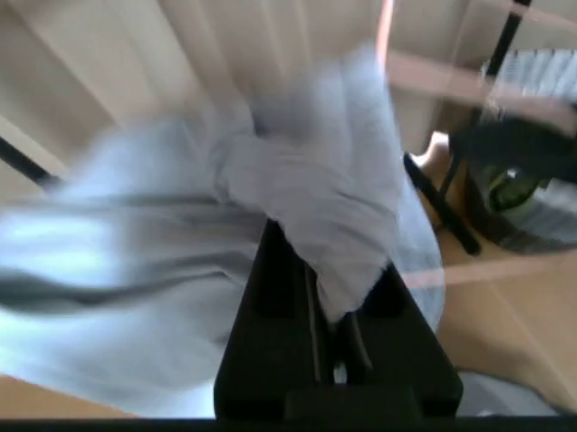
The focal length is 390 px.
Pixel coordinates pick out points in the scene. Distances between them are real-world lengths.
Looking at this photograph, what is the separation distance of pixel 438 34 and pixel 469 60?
6.45 inches

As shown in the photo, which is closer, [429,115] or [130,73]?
[130,73]

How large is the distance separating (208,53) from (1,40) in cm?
28.9

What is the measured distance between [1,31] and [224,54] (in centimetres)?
31.5

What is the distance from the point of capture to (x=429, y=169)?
130.7cm

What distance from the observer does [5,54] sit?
538 millimetres

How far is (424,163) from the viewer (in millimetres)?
1310

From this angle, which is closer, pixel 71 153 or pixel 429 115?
pixel 71 153

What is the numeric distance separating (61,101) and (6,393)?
118.2cm

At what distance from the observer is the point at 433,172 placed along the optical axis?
130.4 cm

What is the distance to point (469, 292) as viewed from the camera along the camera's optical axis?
115.4 cm

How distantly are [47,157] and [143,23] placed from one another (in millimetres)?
286

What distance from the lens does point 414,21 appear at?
815 millimetres

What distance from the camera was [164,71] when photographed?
60.7 centimetres

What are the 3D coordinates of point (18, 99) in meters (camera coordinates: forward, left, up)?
(0.574, 0.397, 0.173)

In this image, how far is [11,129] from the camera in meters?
0.582

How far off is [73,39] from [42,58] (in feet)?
0.182

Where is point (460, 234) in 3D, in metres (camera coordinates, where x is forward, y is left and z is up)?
(1.235, -0.543, -0.058)

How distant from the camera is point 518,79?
1.009m

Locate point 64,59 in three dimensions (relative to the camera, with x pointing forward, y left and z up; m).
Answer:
(0.607, 0.347, 0.244)

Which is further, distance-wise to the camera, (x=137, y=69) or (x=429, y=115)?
(x=429, y=115)
